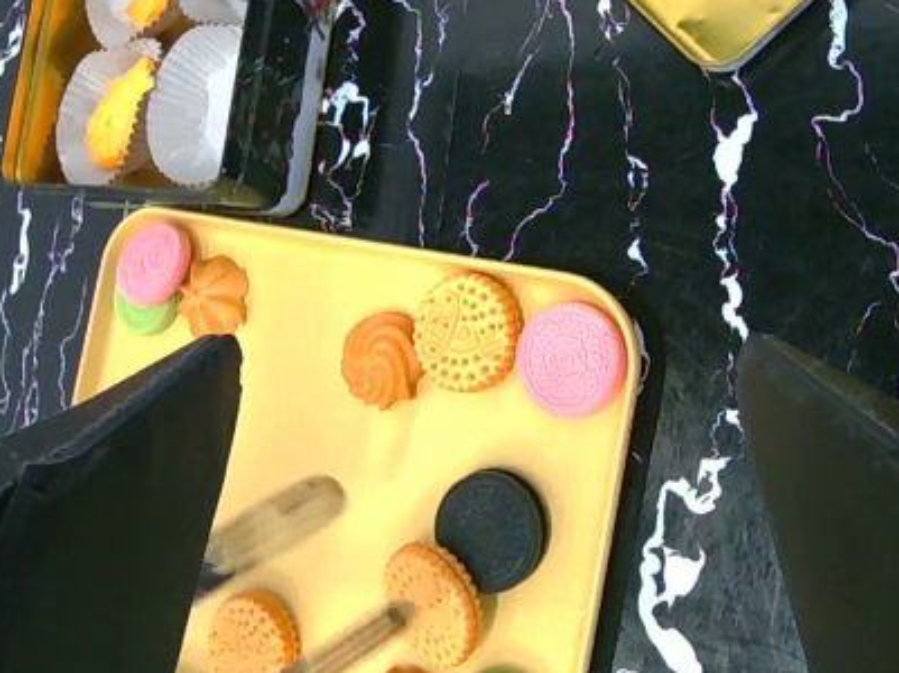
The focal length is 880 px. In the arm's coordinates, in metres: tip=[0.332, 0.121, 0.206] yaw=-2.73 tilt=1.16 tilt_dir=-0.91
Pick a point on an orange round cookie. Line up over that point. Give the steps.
Orange round cookie: at (440, 597)
Going straight down, the gripper lands at: (751, 398)
Gap right in the picture ≈ -0.117 m
Gap up in the picture ≈ -0.073 m
Picture right, in the arm's axes = (cos(yaw), sin(yaw)) = (cos(-2.73), sin(-2.73)) = (-0.916, -0.400)
Picture up, in the arm's axes = (-sin(yaw), cos(yaw)) = (0.400, -0.916)
Move = gap right × picture right + gap up × picture up = -0.117 × (-0.916, -0.400) + (-0.073) × (0.400, -0.916) = (0.078, 0.114) m
Target = tip + move = (0.332, 0.121) + (0.078, 0.114) = (0.410, 0.235) m
Distance to move = √(0.078² + 0.114²) = 0.138 m
Lined up already (within 0.02 m)? 0.138 ≥ 0.02, so no
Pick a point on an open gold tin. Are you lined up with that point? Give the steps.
Open gold tin: at (34, 75)
Going straight down, the gripper lands at: (751, 398)
Gap right in the picture ≈ -0.359 m
Gap up in the picture ≈ 0.180 m
Picture right, in the arm's axes = (cos(yaw), sin(yaw)) = (cos(-2.73), sin(-2.73)) = (-0.916, -0.400)
Picture up, in the arm's axes = (-sin(yaw), cos(yaw)) = (0.400, -0.916)
Move = gap right × picture right + gap up × picture up = -0.359 × (-0.916, -0.400) + 0.180 × (0.400, -0.916) = (0.401, -0.021) m
Target = tip + move = (0.332, 0.121) + (0.401, -0.021) = (0.733, 0.100) m
Distance to move = √(0.401² + (-0.021)²) = 0.402 m
Lined up (within 0.02 m)? 0.402 ≥ 0.02, so no
